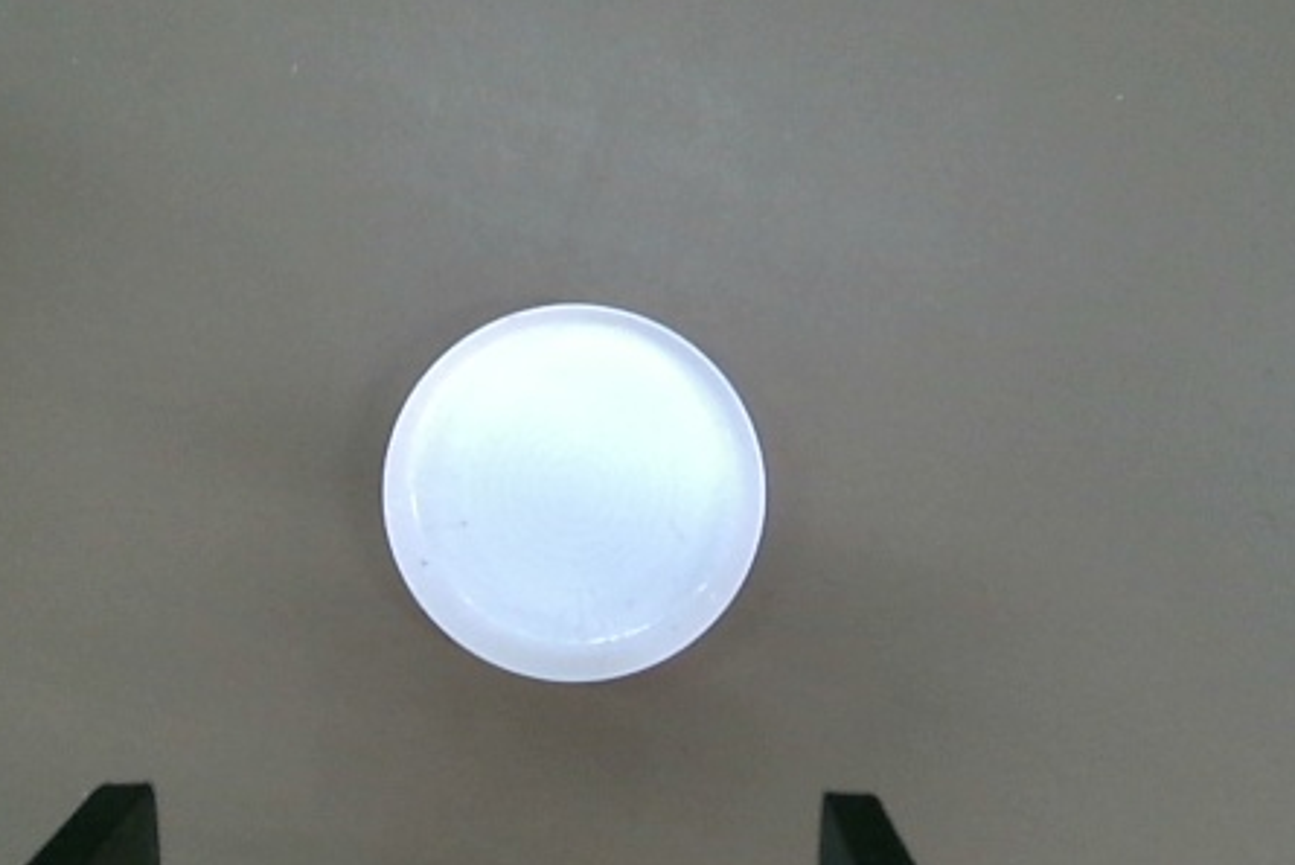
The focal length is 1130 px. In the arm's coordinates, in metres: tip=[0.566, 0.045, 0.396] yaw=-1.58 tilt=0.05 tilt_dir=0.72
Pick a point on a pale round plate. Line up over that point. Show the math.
Pale round plate: pixel (577, 493)
Going straight down, the gripper lands at: (572, 466)
Offset right in the image ≈ 0.003 m
Offset up in the image ≈ -0.014 m
Image right, in the arm's axes = (cos(yaw), sin(yaw)) = (cos(-1.58), sin(-1.58)) = (-0.009, -1.000)
Image up, in the arm's axes = (-sin(yaw), cos(yaw)) = (1.000, -0.009)
Move = offset right × image right + offset up × image up = 0.003 × (-0.009, -1.000) + (-0.014) × (1.000, -0.009) = (-0.014, -0.003) m
Goal = tip + move = (0.566, 0.045) + (-0.014, -0.003) = (0.552, 0.042) m
Length of the move = √((-0.014)² + (-0.003)²) = 0.014 m
Lined up before the move (within 0.02 m)? 0.014 < 0.02, so yes
